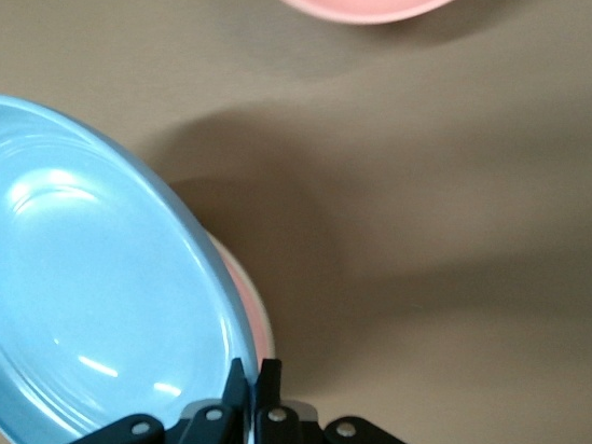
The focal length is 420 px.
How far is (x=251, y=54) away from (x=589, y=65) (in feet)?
0.572

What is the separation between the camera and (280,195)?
263mm

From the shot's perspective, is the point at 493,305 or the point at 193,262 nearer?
the point at 193,262

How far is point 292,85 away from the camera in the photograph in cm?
24.5

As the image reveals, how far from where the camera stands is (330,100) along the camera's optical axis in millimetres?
241

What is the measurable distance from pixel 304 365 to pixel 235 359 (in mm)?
144

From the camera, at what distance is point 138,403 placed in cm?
18.5

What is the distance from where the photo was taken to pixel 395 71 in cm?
22.9

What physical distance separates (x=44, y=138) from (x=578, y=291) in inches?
10.45

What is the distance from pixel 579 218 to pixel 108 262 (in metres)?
0.231

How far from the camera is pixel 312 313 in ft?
0.904

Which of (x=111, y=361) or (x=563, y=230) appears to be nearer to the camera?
(x=111, y=361)

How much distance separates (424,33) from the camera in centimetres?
22.1

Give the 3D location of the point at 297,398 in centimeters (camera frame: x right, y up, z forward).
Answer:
(0.1, -12.6, 29.4)

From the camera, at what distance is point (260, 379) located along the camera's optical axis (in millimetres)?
138

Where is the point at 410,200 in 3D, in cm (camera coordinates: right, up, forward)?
(6.6, 1.2, 24.2)

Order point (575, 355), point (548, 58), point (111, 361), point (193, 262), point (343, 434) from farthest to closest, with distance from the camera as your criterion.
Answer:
point (575, 355), point (548, 58), point (111, 361), point (193, 262), point (343, 434)

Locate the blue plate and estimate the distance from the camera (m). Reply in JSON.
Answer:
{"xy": [79, 286], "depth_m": 0.170}
